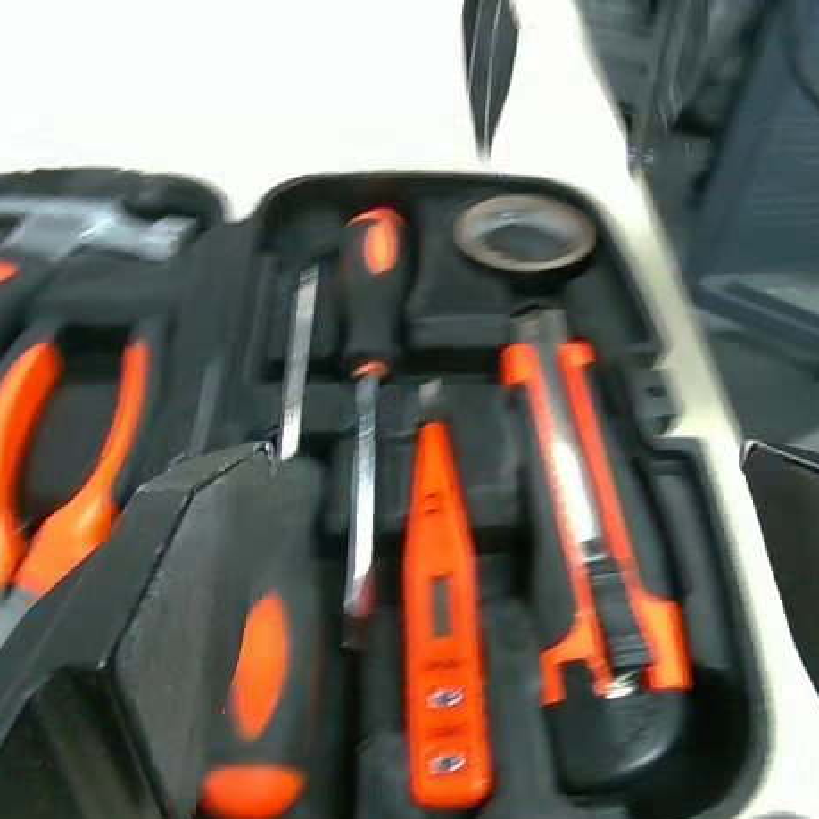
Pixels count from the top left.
**Question:** Grasp planning: width of the screwdriver seen at column 446, row 732? In cm, please. Answer in JSON.
**Answer:** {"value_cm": 1.9}

**Question:** Tell me the distance from the viewpoint to the screwdriver seen at column 446, row 732. In cm, please. Answer in JSON.
**Answer:** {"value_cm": 15.8}

